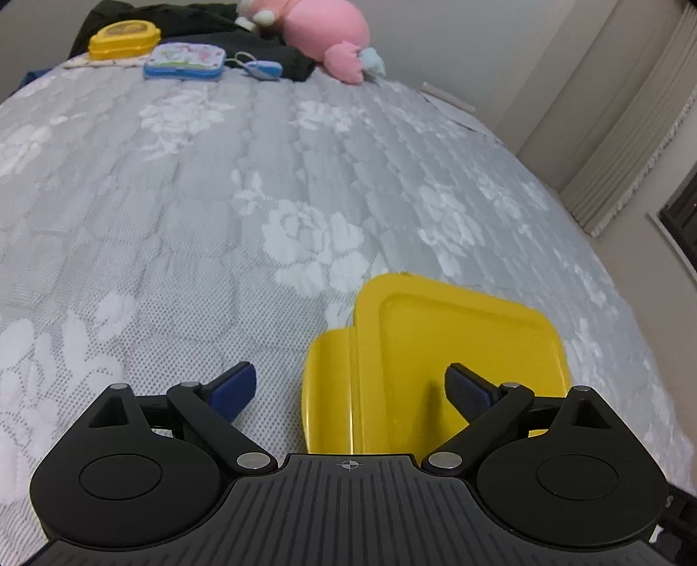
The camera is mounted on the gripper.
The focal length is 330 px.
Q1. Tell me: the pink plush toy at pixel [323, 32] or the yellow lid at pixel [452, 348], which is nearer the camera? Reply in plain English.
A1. Pretty sure it's the yellow lid.

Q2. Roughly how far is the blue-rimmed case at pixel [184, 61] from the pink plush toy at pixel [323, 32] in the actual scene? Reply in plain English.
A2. It comes to 424 millimeters.

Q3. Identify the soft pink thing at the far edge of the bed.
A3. It looks like a plush toy.

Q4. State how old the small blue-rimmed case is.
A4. I can't tell its age from the photo.

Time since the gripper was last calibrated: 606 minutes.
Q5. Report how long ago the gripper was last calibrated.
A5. 606 minutes ago

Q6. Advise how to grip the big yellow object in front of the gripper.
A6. Grip it firmly by its sides.

